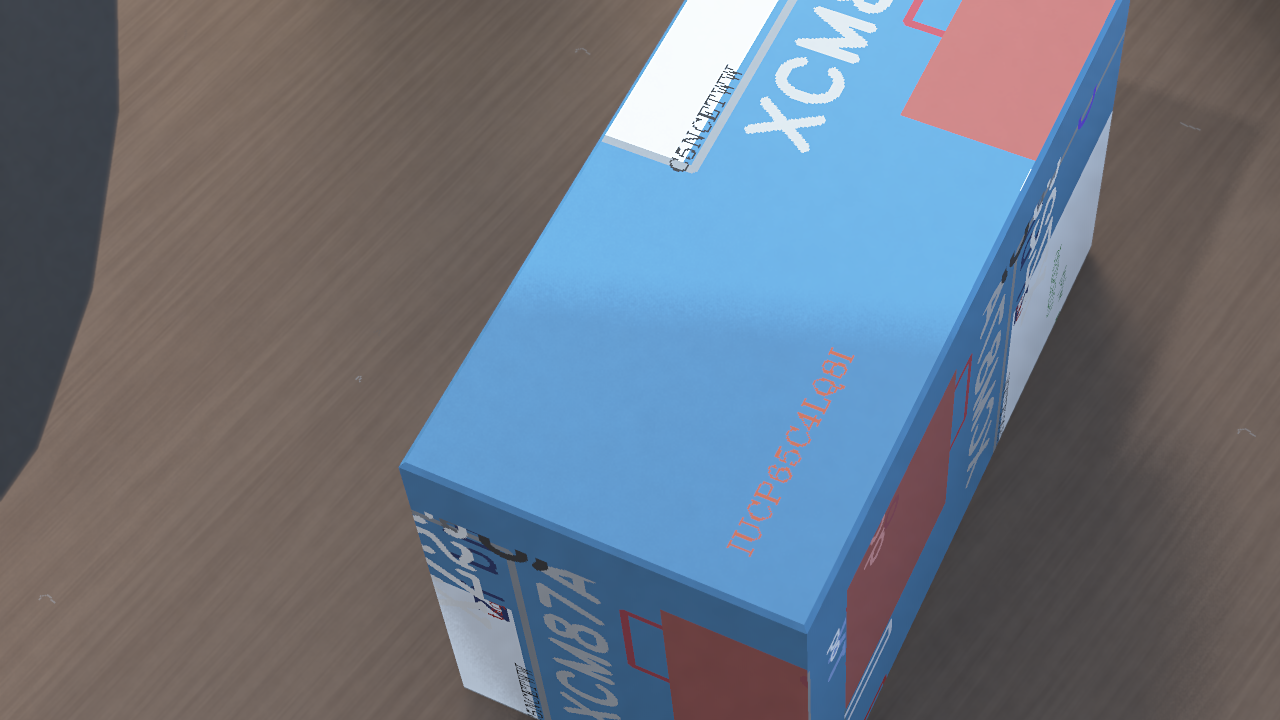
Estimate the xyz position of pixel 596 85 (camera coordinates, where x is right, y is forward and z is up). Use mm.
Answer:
(-9, 486, 55)

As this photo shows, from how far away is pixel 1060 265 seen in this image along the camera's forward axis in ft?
1.411

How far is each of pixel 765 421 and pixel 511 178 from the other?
138 mm

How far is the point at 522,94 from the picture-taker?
486mm

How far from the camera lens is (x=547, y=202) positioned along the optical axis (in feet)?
1.548

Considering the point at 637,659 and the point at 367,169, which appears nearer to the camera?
the point at 637,659

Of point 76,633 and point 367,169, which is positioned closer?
point 76,633

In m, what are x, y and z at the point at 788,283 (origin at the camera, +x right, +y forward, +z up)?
(0.022, 0.365, 0.011)

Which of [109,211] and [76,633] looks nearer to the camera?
[76,633]

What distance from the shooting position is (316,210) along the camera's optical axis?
0.474 m

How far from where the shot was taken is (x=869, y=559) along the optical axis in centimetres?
35.9

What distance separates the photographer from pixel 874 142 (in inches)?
14.88

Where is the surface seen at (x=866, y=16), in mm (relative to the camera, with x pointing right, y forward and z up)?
(36, 391, 55)

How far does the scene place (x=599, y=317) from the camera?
364 millimetres

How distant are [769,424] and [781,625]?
0.103 ft

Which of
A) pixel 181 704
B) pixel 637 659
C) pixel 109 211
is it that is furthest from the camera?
pixel 109 211

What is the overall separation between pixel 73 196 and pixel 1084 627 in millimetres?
261

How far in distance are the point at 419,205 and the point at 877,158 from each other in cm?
12.5

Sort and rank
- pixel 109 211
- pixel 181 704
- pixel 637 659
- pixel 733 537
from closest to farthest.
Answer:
pixel 733 537, pixel 637 659, pixel 181 704, pixel 109 211

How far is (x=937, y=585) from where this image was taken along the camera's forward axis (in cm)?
42.3

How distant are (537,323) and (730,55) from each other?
58 millimetres

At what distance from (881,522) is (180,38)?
0.213 meters

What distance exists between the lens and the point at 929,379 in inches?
13.97
